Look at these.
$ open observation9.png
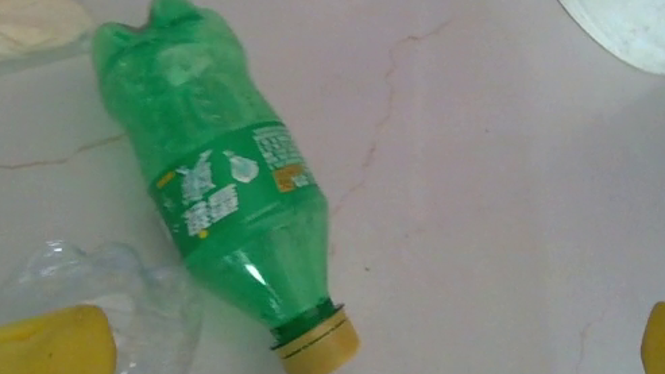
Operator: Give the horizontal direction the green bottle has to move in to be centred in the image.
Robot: right
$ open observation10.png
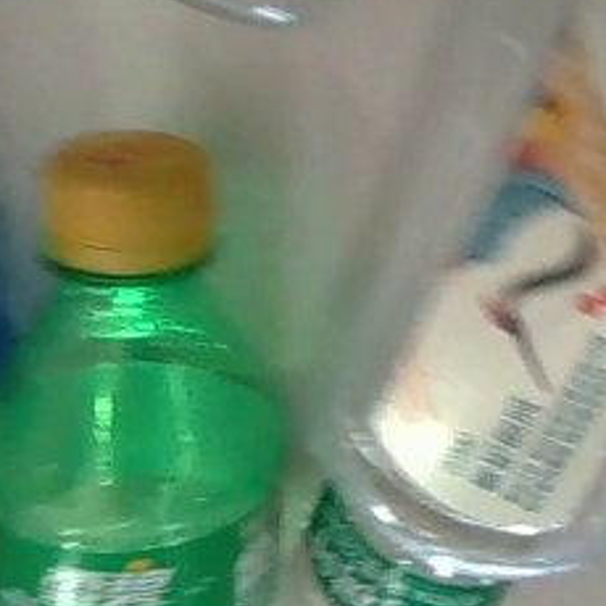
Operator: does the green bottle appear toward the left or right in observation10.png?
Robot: left
